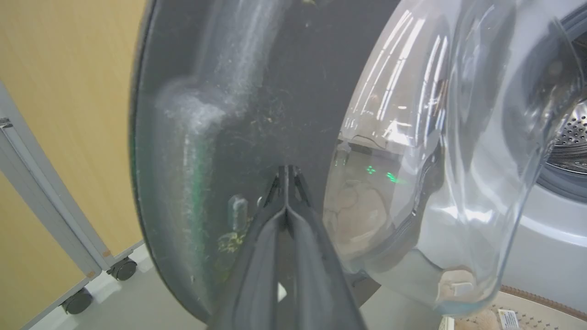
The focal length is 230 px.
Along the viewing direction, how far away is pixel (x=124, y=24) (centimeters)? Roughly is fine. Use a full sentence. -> Seen from the camera, pixel (x=124, y=24) lies at a depth of 51 centimeters.
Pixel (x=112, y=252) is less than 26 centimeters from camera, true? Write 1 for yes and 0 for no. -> 0
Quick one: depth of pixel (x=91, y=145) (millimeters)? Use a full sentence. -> Seen from the camera, pixel (x=91, y=145) lies at a depth of 527 millimeters.
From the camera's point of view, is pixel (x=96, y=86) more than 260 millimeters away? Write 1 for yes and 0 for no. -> 1
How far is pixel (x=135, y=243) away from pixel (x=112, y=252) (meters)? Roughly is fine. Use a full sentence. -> Measured point to point, pixel (x=135, y=243) and pixel (x=112, y=252) are 0.07 meters apart.
